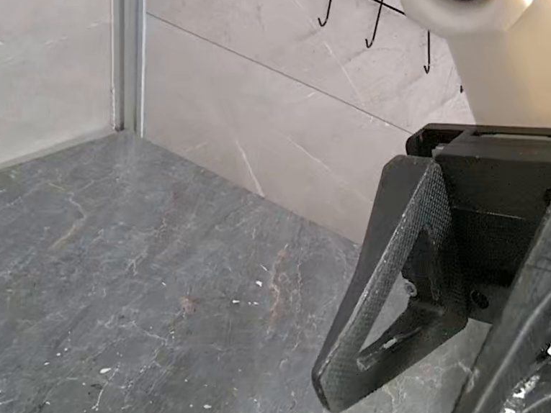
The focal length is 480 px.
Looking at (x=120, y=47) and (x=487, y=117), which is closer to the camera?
(x=487, y=117)

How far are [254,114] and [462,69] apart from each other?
0.756 m

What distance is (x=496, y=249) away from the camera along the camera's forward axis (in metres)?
0.155

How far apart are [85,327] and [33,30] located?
0.431 meters

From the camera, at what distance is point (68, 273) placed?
64.9 centimetres

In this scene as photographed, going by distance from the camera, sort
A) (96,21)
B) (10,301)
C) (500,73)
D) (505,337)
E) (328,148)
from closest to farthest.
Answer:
(505,337), (500,73), (10,301), (328,148), (96,21)

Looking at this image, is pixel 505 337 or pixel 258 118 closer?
pixel 505 337

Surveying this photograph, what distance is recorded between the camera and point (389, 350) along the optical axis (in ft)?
0.475

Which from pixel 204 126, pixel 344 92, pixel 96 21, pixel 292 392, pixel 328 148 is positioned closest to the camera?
pixel 292 392

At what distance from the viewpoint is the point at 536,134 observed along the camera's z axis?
5.57 inches

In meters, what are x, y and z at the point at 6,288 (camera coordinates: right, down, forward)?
(-0.271, 0.087, 0.617)

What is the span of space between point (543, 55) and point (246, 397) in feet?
1.557

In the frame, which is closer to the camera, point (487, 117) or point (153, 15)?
point (487, 117)

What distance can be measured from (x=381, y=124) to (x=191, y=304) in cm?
38.1

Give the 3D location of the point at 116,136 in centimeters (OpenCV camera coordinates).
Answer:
(-24.8, -10.5, 94.4)

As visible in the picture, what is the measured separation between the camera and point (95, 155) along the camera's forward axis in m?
0.879

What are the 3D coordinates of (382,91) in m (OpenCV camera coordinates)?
(0.168, -0.166, 0.750)

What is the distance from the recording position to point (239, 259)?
0.717 meters

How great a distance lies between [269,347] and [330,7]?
1.539ft

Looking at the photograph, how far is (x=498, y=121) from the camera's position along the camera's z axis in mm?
155

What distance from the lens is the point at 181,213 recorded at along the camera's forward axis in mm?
788

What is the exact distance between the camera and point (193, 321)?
1.993 ft

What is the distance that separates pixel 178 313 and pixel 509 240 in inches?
20.23
